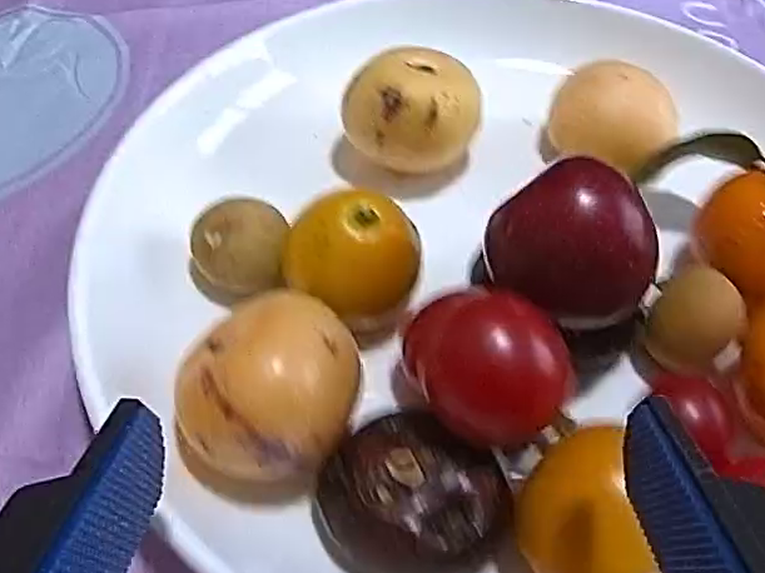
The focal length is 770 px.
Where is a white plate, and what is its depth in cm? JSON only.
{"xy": [168, 183], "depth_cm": 22.6}
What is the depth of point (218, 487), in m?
0.162
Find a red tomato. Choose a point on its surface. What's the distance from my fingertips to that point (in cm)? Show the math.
Where the fingertips would meet: pixel (395, 410), depth ≈ 13.1 cm
Red tomato: pixel (500, 367), depth ≈ 15.0 cm
Forward = object depth - fingertip depth = 15.0 - 13.1 = 1.9 cm
Right of the fingertips ≈ 2.1 cm
Down from the fingertips ≈ -0.4 cm
Straight-line distance = √(forward² + right² + down²) = √(1.9² + 2.1² + (-0.4)²) = 2.9 cm
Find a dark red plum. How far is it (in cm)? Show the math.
Pixel: (571, 242)
Opposite edges: (507, 199), (652, 287)
Span in pixels = √((652 - 507)² + (287 - 199)²) = 170 px
Real span ≈ 4.1 cm
Depth = focal length · real span / span in pixels = 770 · 4.1 / 170 = 18.6 cm
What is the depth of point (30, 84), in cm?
31.2
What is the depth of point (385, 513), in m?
0.151
